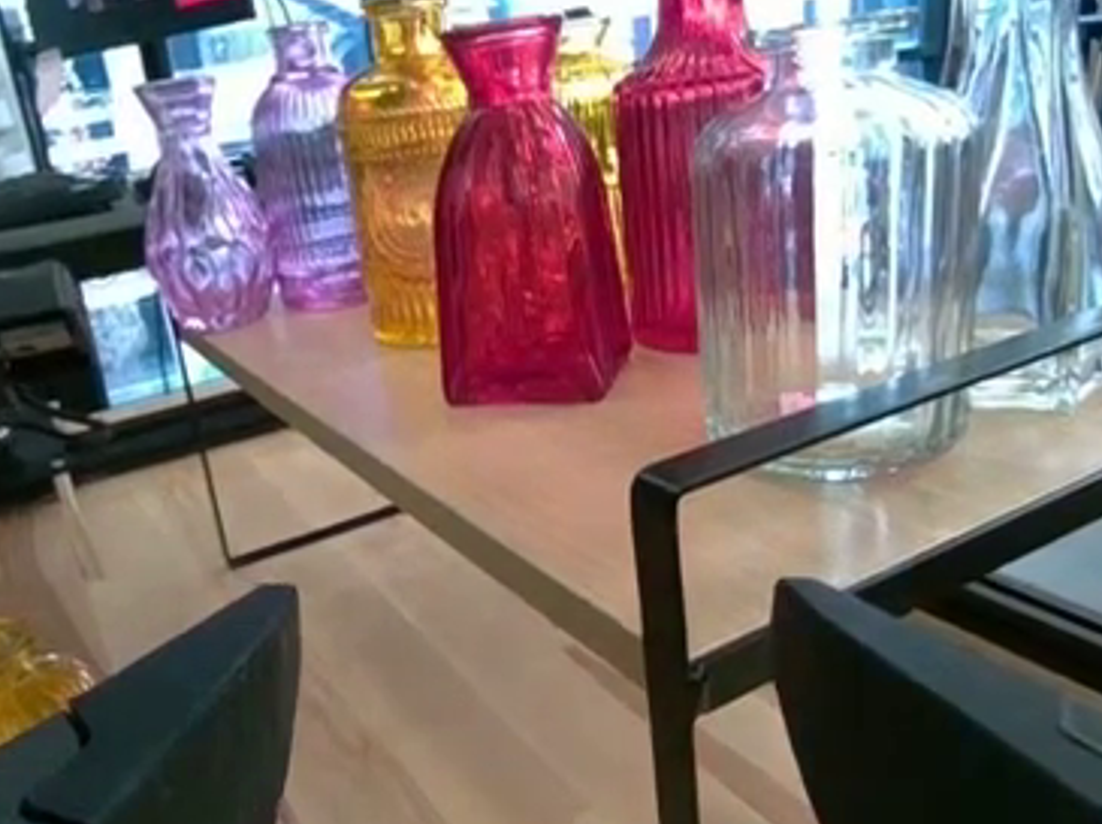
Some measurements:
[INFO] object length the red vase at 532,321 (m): 0.110
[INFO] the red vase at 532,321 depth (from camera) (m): 0.295
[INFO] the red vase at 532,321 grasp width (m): 0.053
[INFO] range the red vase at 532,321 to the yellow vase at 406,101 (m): 0.117
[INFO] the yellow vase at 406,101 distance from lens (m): 0.358
